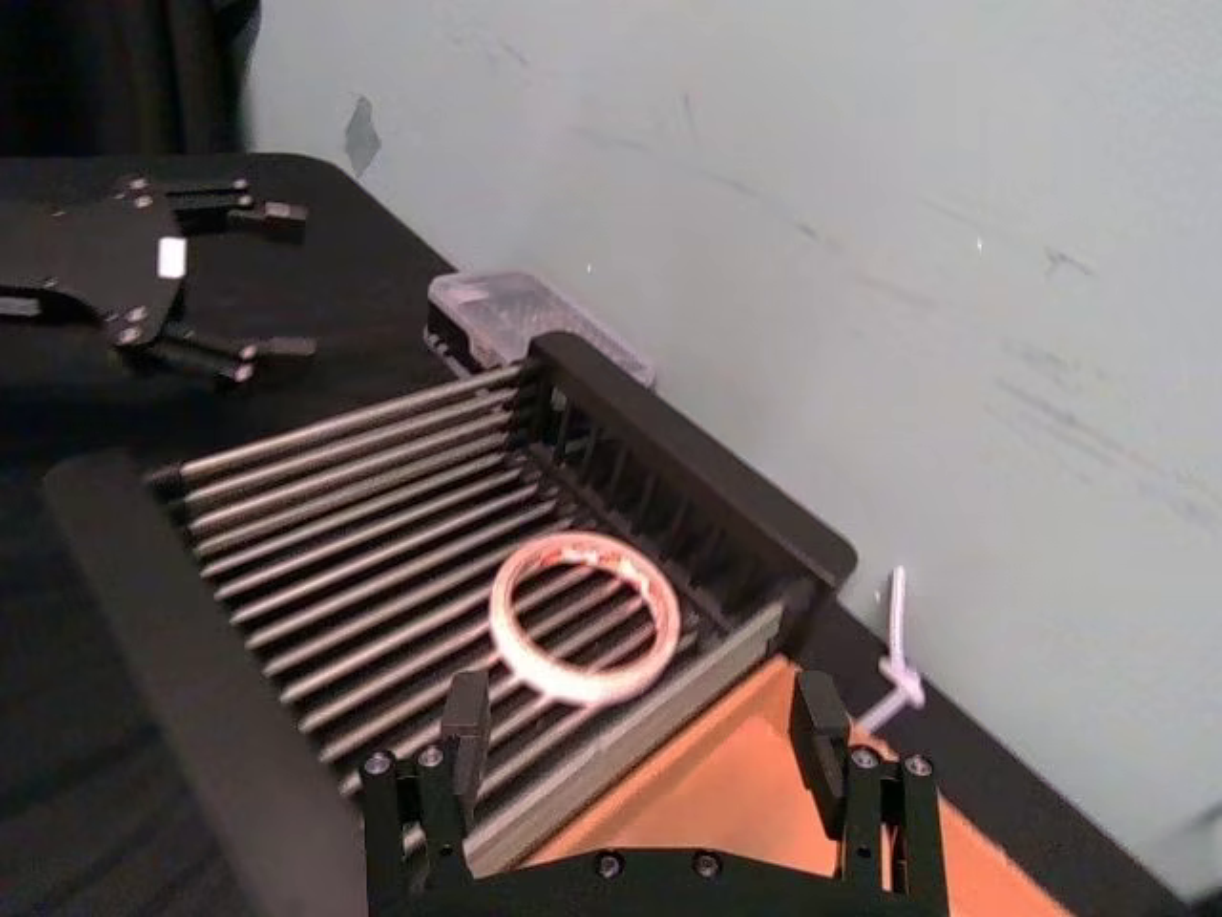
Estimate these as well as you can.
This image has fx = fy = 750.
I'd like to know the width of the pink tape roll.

Around 9.0 cm across.

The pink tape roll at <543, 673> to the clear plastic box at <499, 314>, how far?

About 26.9 cm.

